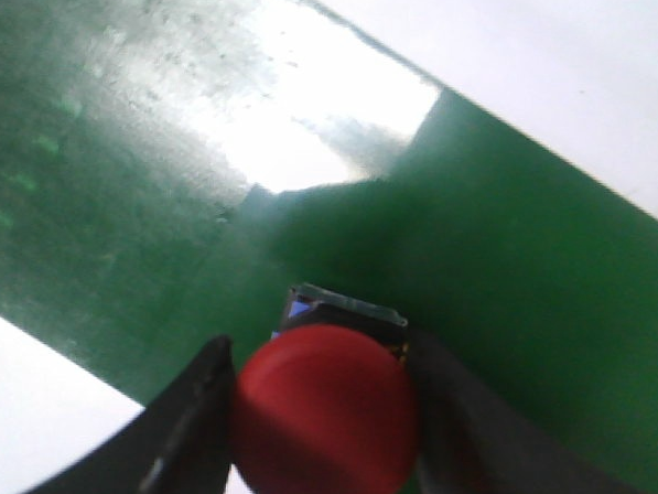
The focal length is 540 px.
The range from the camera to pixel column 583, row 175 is 181mm.
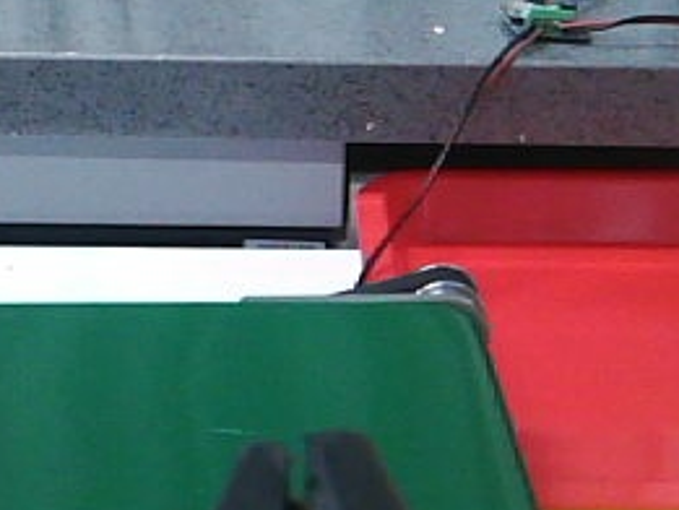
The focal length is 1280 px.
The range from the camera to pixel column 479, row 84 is 556mm.
